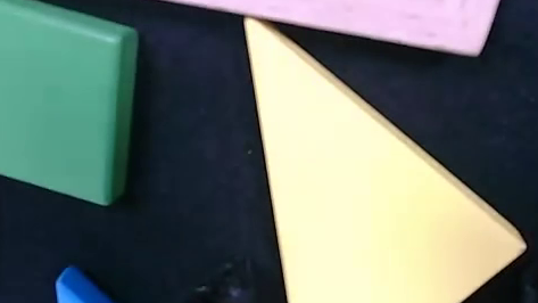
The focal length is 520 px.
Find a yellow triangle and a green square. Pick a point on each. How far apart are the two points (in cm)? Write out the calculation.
Yellow triangle: pixel (387, 242), depth: about 10.9 cm
Green square: pixel (41, 73), depth: about 9.7 cm
Difference in the image plane: about 7.4 cm
Depth difference = 10.9 - 9.7 = 1.2 cm
Straight-line distance = sqrt(difference in the image plane^2 + depth difference^2) = sqrt(7.4^2 + 1.2^2) = 7.5 cm
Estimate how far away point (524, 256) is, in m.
0.11
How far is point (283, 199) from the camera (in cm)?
10.7
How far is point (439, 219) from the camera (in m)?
0.11
